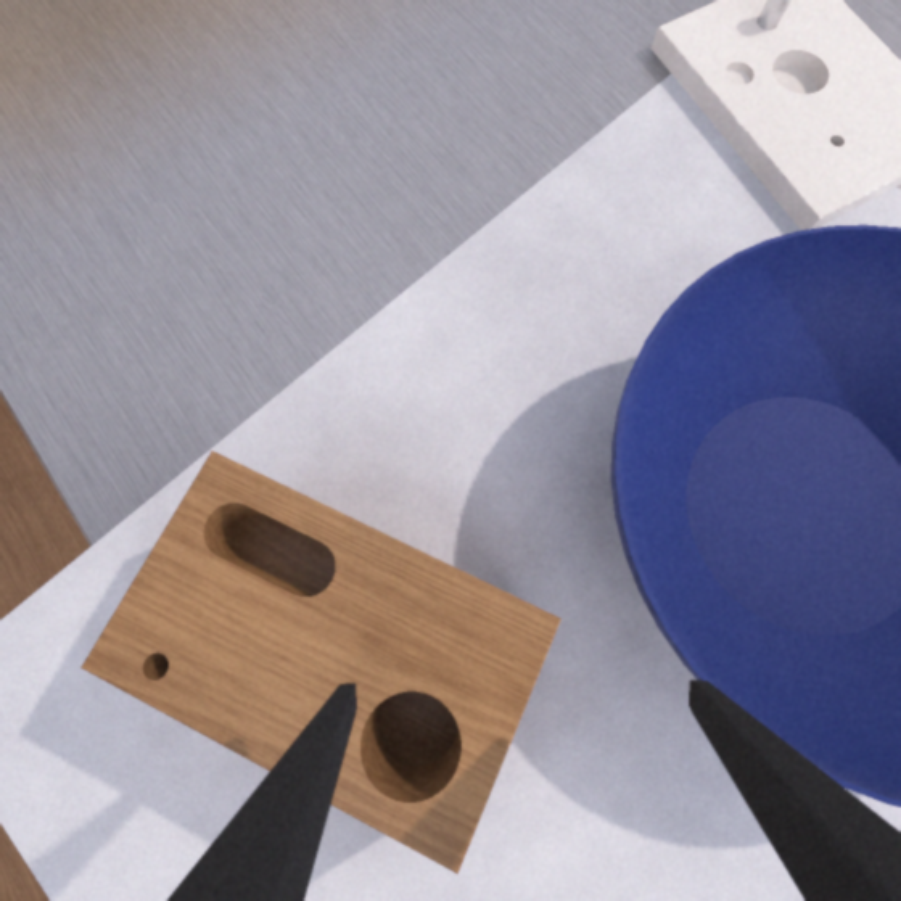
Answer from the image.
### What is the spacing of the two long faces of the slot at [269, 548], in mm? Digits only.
15

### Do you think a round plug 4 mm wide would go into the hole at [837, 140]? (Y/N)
Y

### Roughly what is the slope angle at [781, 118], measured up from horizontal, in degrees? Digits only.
0

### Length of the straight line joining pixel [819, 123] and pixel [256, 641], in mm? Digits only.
308

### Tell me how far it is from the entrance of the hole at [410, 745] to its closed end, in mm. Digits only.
32

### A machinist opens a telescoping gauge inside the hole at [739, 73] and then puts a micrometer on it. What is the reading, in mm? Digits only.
14

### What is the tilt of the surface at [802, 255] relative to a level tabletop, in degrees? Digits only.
74

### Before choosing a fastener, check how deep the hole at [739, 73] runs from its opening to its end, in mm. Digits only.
4

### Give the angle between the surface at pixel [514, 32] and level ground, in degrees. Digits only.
0

